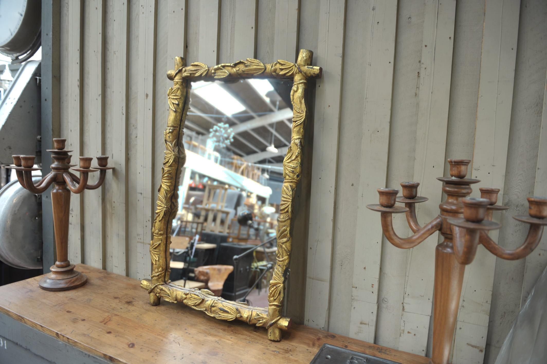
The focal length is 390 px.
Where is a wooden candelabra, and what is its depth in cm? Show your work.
Pixel: (61, 205)
Edge pixels: (60, 138), (63, 289)
Span in the image = √((63 - 60)² + (289 - 138)²) = 151 px
Real span ≈ 50.5 cm
Distance = focal length · real span / span in the image = 390 · 50.5 / 151 = 130.4 cm
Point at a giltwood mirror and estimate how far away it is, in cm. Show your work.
Pixel: (173, 179)
Edge pixels: (215, 317), (243, 61)
Span in the image = √((243 - 215)² + (317 - 61)²) = 258 px
Real span ≈ 73.1 cm
Distance = focal length · real span / span in the image = 390 · 73.1 / 258 = 110.5 cm
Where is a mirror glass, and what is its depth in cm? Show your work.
Pixel: (232, 184)
Edge pixels: (219, 294), (244, 80)
Span in the image = √((244 - 219)² + (294 - 80)²) = 215 px
Real span ≈ 80.2 cm
Distance = focal length · real span / span in the image = 390 · 80.2 / 215 = 145.5 cm
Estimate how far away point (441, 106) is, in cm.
94.2
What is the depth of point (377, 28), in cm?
99.9
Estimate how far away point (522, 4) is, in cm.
87.3
